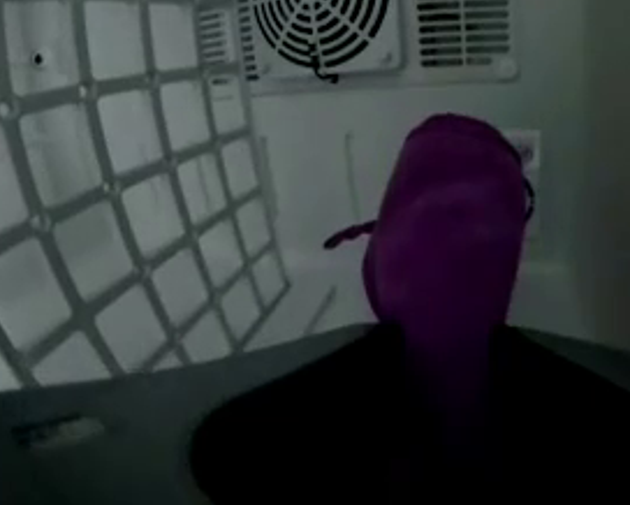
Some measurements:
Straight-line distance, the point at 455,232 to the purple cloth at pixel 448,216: 0.005 m.
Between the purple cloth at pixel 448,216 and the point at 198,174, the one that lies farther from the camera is the point at 198,174.
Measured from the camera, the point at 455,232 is 0.099 m away.
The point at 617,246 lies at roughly 0.108 m from the camera.
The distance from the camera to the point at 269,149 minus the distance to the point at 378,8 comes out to 0.083 m.
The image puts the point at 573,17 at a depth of 0.109 m.
